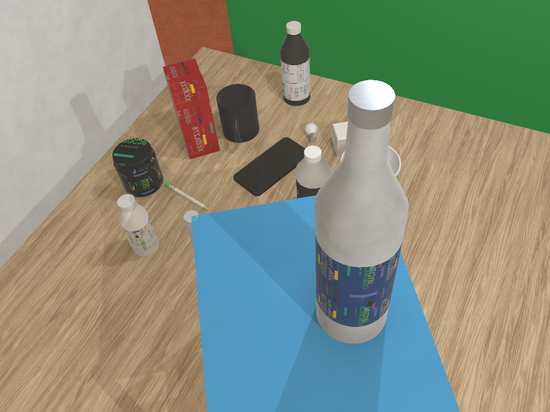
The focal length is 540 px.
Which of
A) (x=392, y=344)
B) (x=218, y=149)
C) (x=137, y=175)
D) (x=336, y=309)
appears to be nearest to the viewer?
(x=336, y=309)

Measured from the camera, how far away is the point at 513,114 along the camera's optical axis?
51.97 inches

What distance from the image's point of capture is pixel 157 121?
1236 mm

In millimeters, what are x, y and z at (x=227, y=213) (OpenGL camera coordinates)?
(-60, -9, -684)

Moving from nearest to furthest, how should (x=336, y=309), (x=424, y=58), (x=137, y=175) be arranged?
(x=336, y=309), (x=137, y=175), (x=424, y=58)

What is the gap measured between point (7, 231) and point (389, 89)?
3.571 feet

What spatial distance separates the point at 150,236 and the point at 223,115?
1.021ft

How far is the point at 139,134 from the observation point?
1213mm

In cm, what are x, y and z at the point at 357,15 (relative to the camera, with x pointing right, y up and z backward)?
(19.9, 46.3, -131.3)

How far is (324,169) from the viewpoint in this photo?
0.95 metres

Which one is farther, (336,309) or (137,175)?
(137,175)

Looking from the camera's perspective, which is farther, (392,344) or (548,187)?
(548,187)

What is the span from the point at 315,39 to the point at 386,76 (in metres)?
0.21

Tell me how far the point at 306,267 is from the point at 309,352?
10.4 centimetres

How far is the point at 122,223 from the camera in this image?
936 mm

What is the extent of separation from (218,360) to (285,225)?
0.19 metres

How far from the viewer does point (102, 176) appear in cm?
114.0

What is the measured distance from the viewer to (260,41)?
1.51 metres

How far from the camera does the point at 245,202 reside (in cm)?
107.0

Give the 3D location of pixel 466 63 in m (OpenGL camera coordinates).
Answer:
(0.451, 0.336, -1.276)

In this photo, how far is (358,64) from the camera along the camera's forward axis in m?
1.42

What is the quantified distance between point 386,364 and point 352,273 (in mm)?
146
